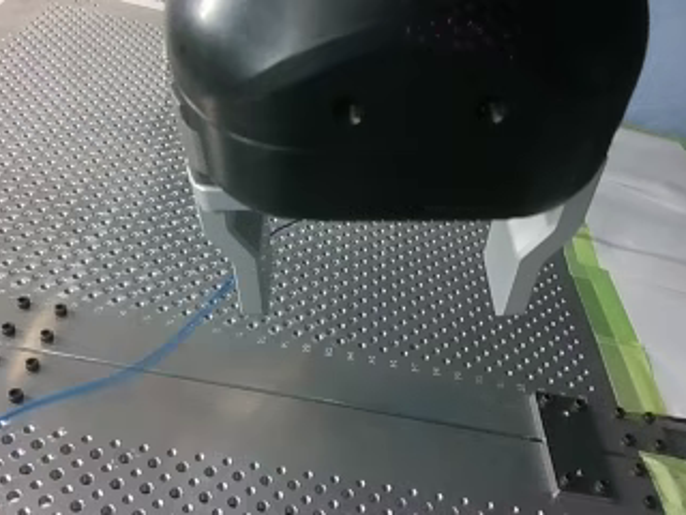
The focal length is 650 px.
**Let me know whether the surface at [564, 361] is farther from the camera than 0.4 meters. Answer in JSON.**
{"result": true}

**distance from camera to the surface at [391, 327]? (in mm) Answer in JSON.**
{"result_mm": 614}

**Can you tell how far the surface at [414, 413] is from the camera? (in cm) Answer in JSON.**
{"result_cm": 54.2}

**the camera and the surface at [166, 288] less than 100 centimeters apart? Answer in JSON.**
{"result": true}

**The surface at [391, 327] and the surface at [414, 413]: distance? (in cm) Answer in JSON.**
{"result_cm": 9.8}

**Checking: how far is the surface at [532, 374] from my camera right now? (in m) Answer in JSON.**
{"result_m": 0.610}

